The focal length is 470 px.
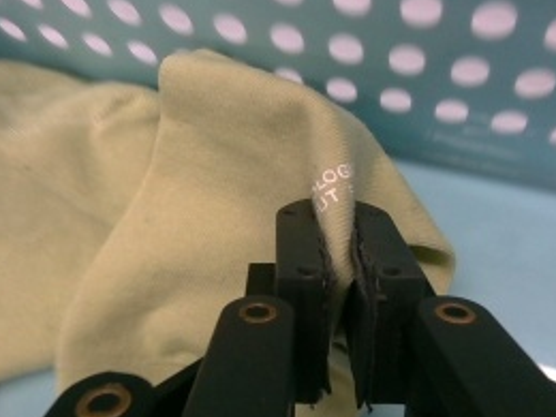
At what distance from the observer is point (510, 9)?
91 millimetres

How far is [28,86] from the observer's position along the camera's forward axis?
140mm

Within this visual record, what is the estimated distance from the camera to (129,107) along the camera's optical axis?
13.0 cm

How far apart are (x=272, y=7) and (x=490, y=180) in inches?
3.14

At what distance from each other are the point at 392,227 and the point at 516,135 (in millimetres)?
57

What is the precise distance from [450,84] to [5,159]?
0.112 m

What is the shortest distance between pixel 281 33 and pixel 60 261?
82 mm

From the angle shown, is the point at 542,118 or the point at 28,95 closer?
the point at 542,118

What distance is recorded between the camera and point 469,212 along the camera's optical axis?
133 mm

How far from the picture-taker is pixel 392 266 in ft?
0.255

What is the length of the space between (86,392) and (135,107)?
0.297 feet

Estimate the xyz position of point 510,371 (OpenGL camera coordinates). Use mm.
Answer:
(29, -20, -56)

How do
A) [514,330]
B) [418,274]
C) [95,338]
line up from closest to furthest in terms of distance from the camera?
[418,274]
[95,338]
[514,330]

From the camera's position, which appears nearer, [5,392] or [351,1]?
[351,1]

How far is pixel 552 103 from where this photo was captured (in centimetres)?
10.9

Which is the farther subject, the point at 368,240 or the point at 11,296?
the point at 11,296

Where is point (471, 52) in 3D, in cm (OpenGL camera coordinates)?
(4.3, 3.5, -10.3)

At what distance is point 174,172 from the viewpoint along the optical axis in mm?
103

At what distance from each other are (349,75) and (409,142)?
0.030 m

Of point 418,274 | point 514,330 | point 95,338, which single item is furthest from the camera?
point 514,330

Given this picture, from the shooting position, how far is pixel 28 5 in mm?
132

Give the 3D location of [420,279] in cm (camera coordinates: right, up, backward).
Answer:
(2.3, -1.1, -7.5)

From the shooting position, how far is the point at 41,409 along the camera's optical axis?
12.1 centimetres
